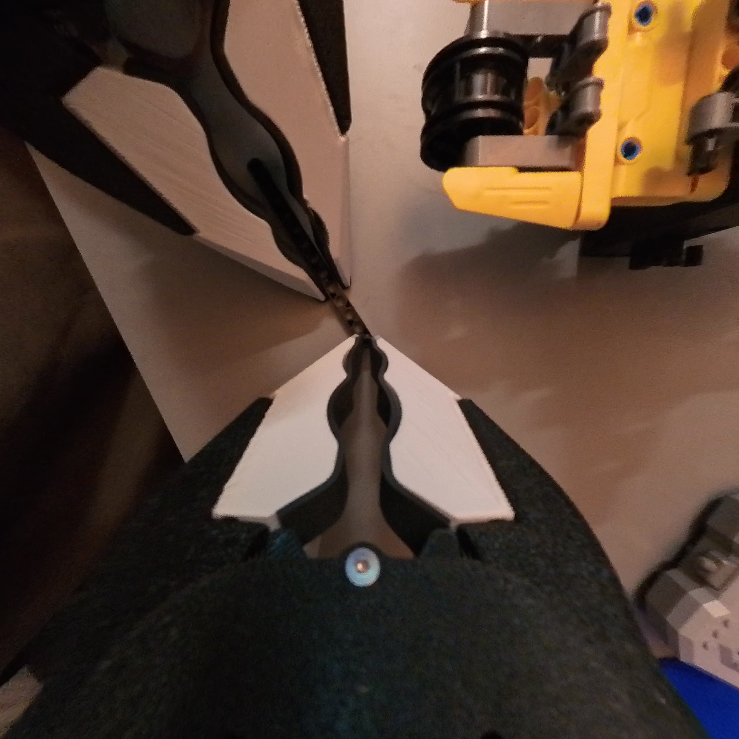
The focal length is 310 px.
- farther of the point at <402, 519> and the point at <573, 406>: the point at <573, 406>
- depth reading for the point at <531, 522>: 6.3 cm
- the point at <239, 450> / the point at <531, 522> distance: 6.8 cm
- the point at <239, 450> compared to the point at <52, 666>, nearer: the point at <239, 450>
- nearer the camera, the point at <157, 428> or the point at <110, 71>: the point at <110, 71>
